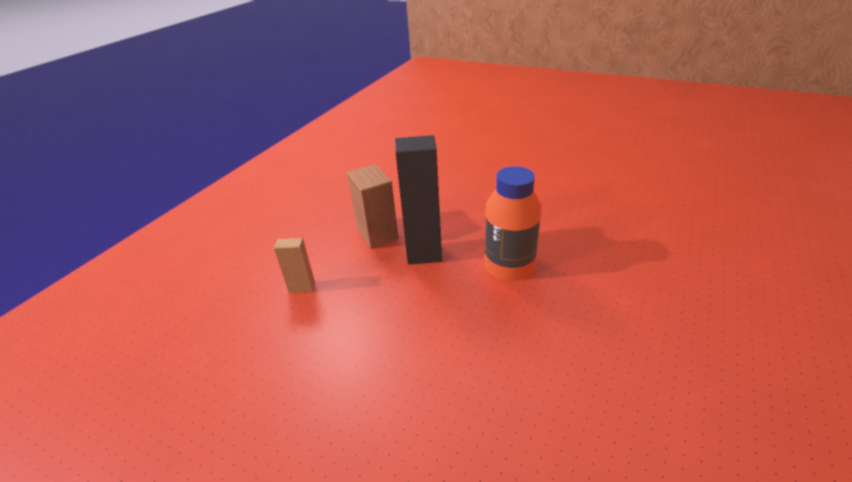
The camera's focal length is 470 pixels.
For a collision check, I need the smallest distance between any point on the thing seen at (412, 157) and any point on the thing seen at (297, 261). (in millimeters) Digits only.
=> 85
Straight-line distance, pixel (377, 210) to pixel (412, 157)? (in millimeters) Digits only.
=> 85
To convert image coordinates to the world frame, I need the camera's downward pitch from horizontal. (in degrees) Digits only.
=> 38
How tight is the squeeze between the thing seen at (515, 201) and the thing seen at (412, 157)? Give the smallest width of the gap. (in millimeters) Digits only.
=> 39
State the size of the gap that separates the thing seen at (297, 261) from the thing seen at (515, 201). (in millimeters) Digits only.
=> 154
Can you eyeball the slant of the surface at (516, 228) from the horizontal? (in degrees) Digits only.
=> 90
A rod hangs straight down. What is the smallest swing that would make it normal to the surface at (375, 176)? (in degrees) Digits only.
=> 0
